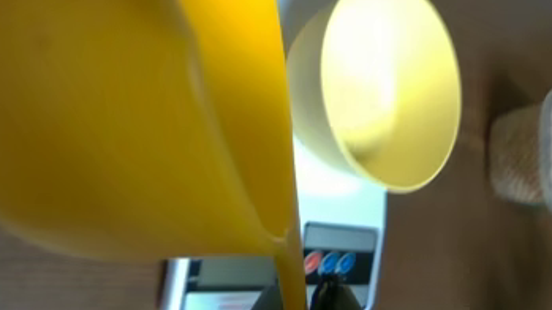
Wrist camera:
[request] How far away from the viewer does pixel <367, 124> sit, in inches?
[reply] About 12.6 inches
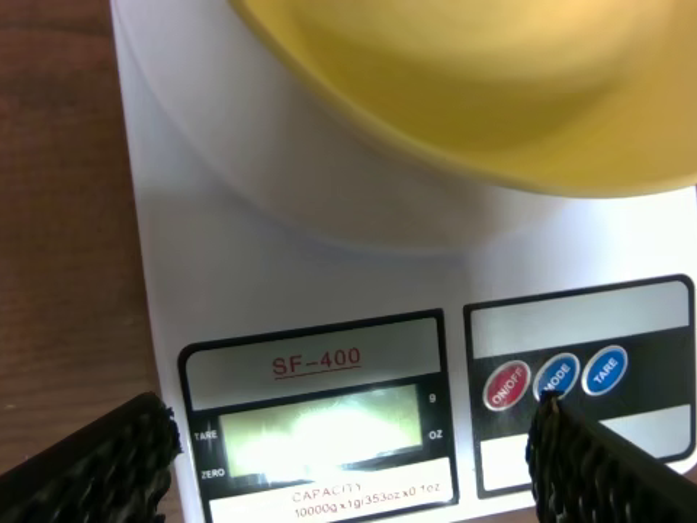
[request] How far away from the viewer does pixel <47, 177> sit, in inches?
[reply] About 5.3 inches
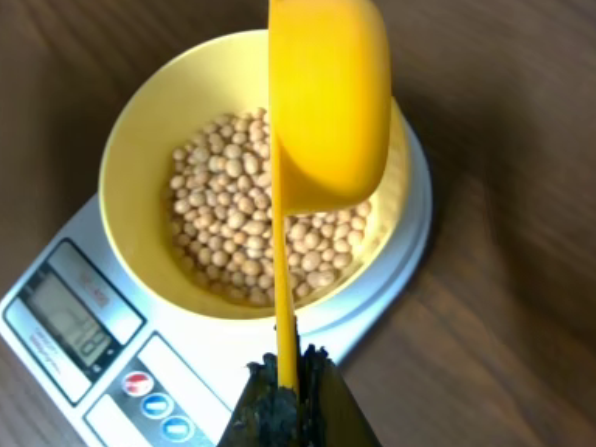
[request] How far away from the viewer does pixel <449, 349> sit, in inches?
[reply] About 9.4 inches
